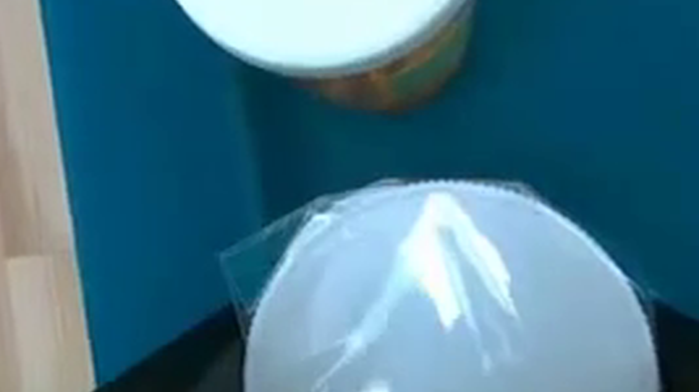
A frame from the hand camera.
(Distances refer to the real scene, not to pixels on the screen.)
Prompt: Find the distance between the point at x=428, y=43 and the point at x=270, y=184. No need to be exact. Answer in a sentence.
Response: The distance is about 6 centimeters.

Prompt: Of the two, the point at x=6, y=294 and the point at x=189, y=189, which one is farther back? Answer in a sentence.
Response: It's the point at x=6, y=294.

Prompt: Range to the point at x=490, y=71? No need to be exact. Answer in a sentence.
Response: I'd say 17 centimeters.

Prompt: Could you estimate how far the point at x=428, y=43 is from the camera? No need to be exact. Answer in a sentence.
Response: I'd estimate 12 centimeters.

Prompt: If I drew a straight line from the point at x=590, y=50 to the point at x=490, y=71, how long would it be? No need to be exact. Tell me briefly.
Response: roughly 2 centimeters

